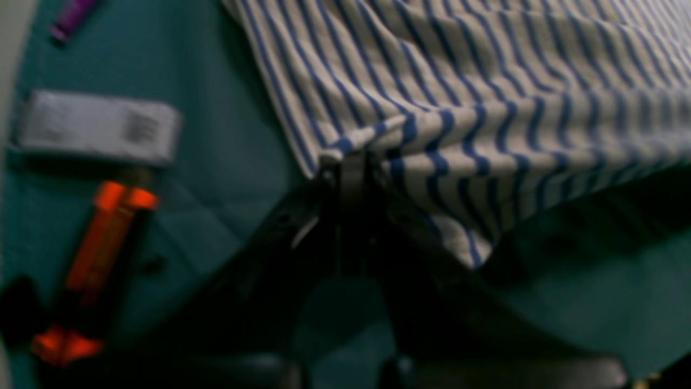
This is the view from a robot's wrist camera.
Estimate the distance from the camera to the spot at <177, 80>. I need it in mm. 251 millimeters
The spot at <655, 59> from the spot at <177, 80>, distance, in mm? 383 millimeters
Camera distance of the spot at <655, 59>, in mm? 219 millimeters
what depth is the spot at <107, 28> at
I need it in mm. 263 millimeters
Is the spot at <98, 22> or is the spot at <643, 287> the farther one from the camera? The spot at <98, 22>
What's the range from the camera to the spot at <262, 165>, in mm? 235 millimeters
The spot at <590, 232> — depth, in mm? 223 millimeters
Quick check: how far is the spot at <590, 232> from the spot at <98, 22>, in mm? 457 millimeters
